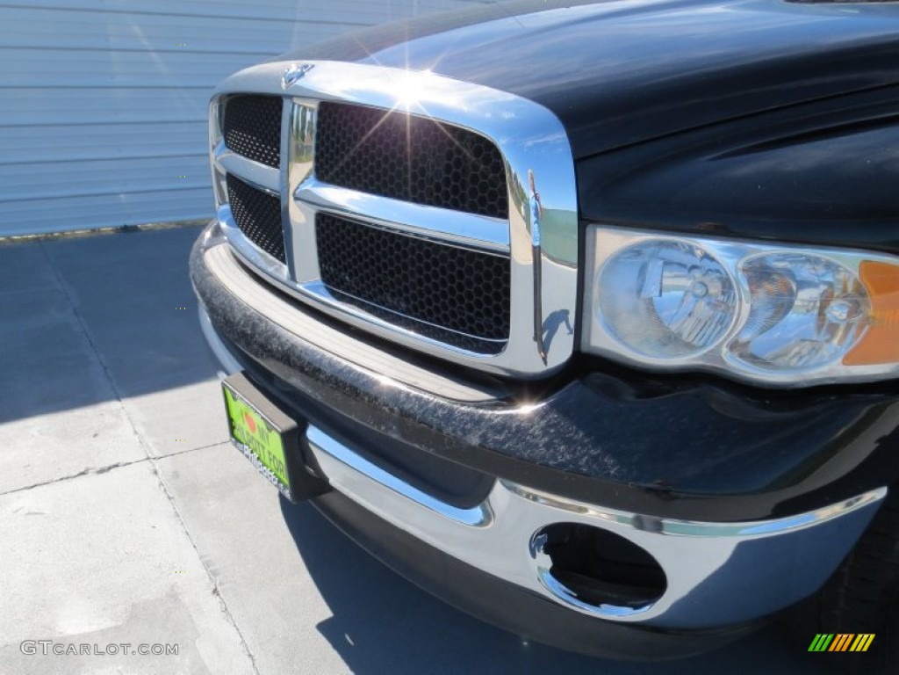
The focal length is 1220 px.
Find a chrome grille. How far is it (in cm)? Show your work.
Pixel: (405, 207)
Edges: (211, 107), (574, 296)
Size in pixels = √((574 - 211)² + (296 - 107)²) = 409 px
Physical size ≈ 74.3 cm
Distance from the camera = focal length × physical size / size in pixels = 1220 × 74.3 / 409 = 221.6 cm
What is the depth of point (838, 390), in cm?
189.7
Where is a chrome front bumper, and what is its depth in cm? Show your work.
Pixel: (518, 521)
Edges: (204, 332), (803, 597)
Size in pixels = √((803 - 204)² + (597 - 332)²) = 655 px
Physical size ≈ 105.5 cm
Distance from the camera = focal length × physical size / size in pixels = 1220 × 105.5 / 655 = 196.5 cm
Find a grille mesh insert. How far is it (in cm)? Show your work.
Pixel: (409, 158)
Edges: (317, 134), (504, 185)
Size in pixels = √((504 - 317)² + (185 - 134)²) = 194 px
Physical size ≈ 34.8 cm
Distance from the camera = focal length × physical size / size in pixels = 1220 × 34.8 / 194 = 218.8 cm
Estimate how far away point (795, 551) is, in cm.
191.1
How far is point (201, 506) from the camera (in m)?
3.10
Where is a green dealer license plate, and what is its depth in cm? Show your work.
Pixel: (260, 430)
Edges: (230, 375), (291, 497)
Size in pixels = √((291 - 230)² + (497 - 375)²) = 136 px
Physical size ≈ 28.0 cm
Distance from the camera = focal length × physical size / size in pixels = 1220 × 28.0 / 136 = 251.2 cm
